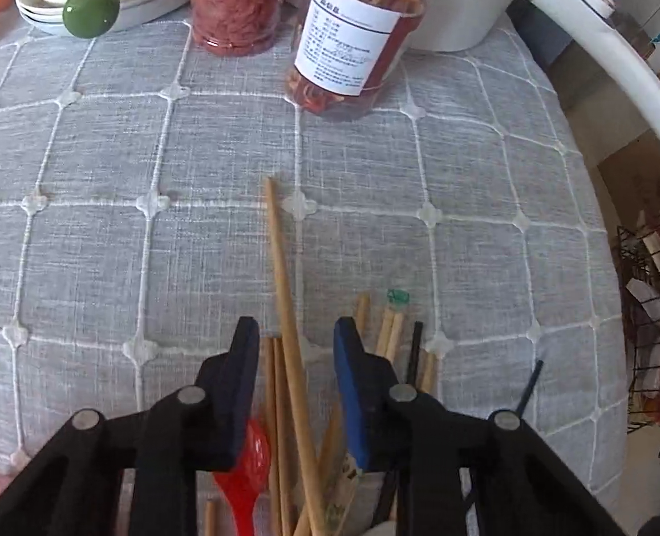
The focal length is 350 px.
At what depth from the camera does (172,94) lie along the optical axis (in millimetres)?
169

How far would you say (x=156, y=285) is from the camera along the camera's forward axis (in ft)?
0.48

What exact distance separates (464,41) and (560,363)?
0.24 m

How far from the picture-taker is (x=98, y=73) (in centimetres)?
15.9

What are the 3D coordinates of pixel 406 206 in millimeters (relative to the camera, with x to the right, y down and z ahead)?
(42, -33, 188)

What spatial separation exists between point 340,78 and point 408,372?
5.89 inches

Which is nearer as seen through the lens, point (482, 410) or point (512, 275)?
point (482, 410)

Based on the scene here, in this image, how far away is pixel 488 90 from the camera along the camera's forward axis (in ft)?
0.75

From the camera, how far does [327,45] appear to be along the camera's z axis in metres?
0.14

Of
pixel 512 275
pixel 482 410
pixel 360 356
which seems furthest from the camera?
pixel 512 275

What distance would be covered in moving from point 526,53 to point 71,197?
39.5 centimetres

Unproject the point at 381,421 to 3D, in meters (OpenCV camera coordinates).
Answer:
(0.013, 0.037, 0.078)

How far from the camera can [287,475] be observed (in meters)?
0.14

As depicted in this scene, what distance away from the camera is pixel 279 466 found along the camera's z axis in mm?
140

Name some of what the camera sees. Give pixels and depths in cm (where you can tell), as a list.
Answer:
- chopsticks [288, 316]: 15.5 cm
- red plastic spoon [248, 458]

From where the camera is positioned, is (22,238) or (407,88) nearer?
(22,238)

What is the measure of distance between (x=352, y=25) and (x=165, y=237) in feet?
0.42

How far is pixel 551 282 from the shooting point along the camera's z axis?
0.20 meters
